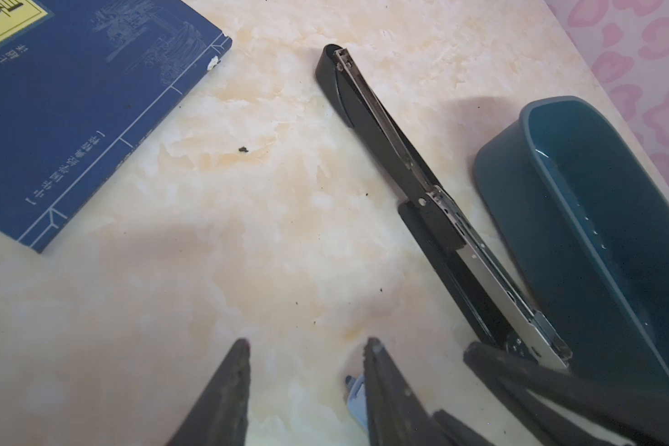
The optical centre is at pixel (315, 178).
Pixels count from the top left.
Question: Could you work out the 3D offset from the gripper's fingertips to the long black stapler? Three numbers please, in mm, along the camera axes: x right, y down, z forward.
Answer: (157, 52, 139)

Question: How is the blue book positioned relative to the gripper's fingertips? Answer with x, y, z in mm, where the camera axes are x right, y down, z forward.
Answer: (-153, -122, 84)

